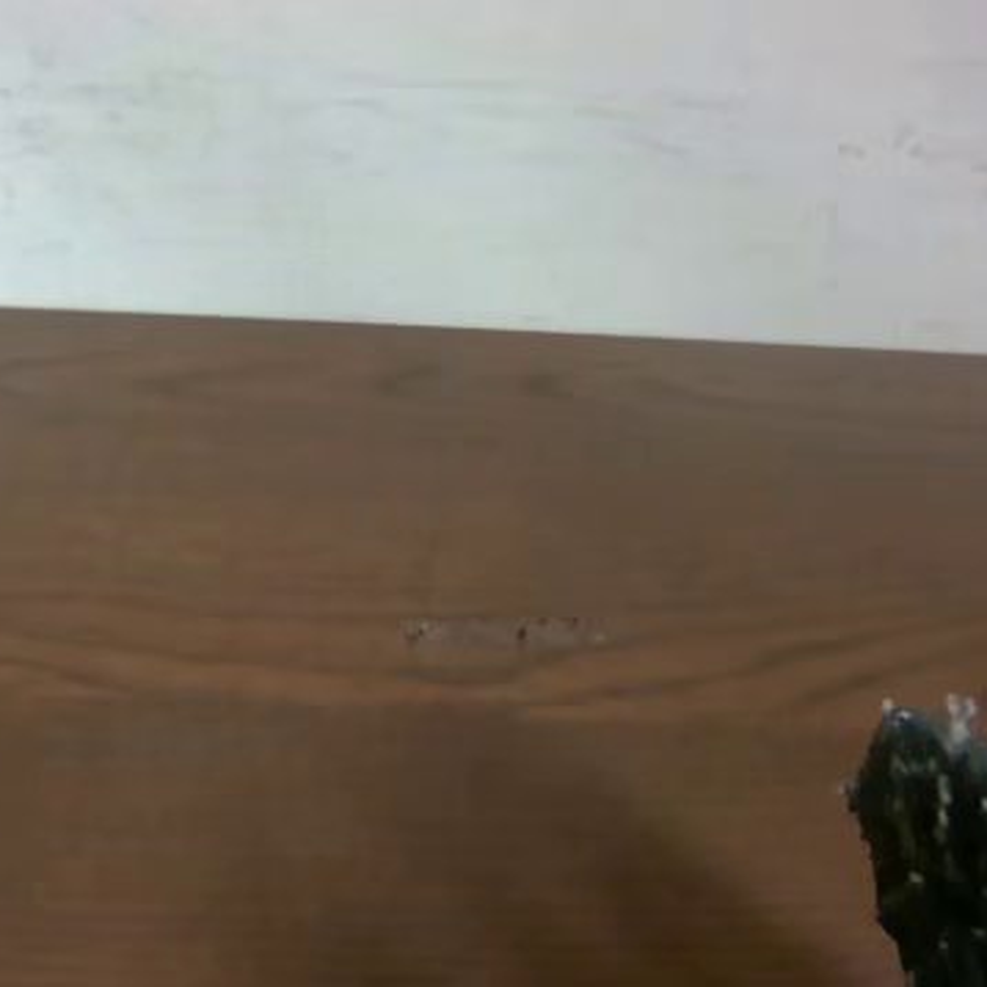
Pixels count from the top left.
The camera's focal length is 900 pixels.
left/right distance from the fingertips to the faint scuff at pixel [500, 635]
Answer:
Around 43mm to the right.
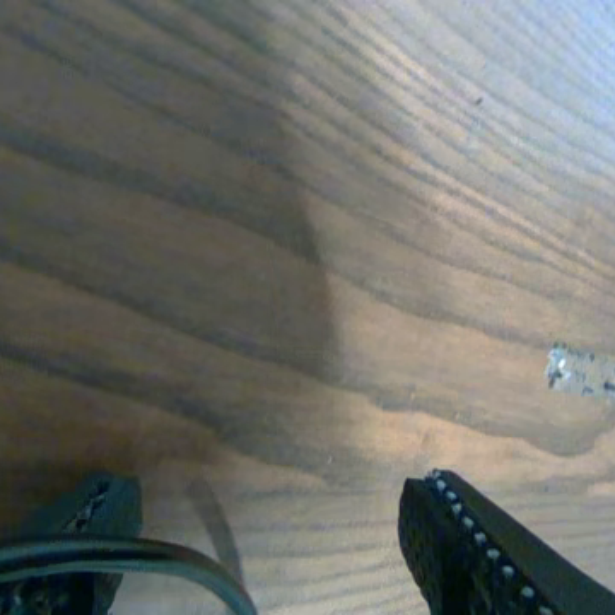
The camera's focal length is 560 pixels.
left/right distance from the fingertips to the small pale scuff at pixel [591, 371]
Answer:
Around 123mm to the right.
